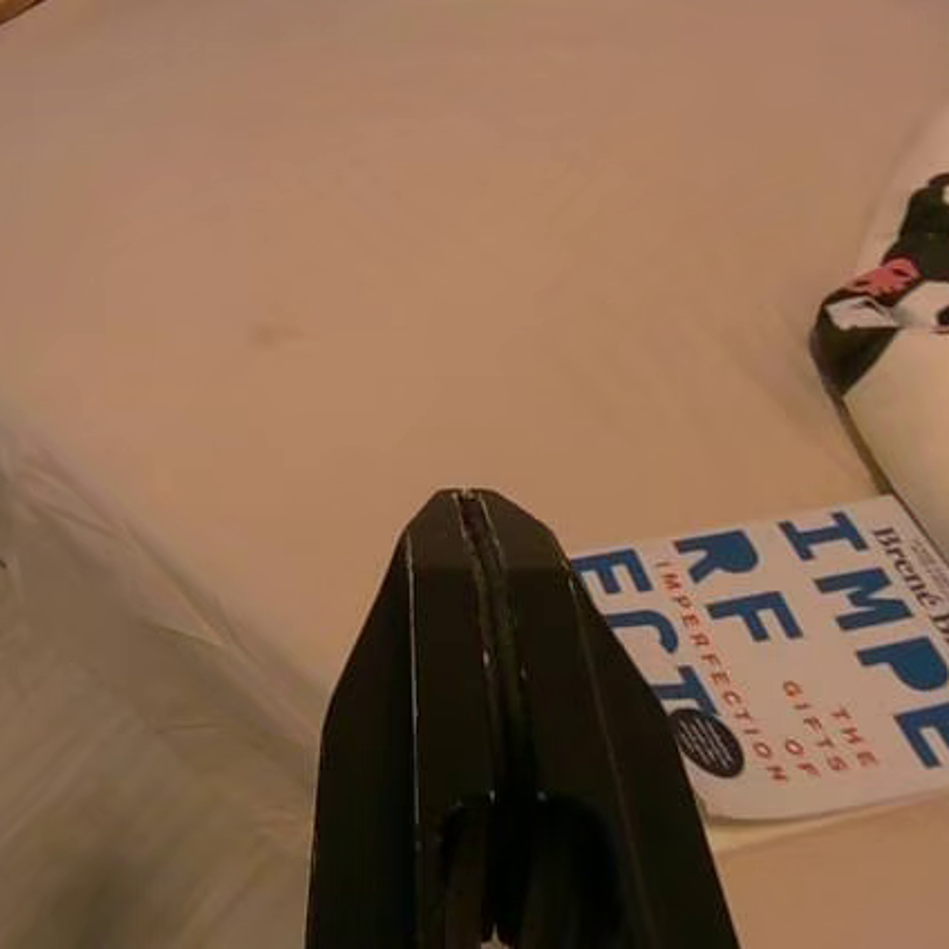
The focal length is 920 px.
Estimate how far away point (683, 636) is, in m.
0.388
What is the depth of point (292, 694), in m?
0.402
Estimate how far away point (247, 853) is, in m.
0.788
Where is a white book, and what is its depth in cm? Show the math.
Location: (842, 650)
Edge pixels: (804, 515), (859, 806)
Size in pixels = sqrt((859 - 804)**2 + (806 - 515)**2) = 296 px
Physical size ~ 13.1 cm
Distance from the camera = focal length * physical size / size in pixels = 920 * 13.1 / 296 = 40.7 cm
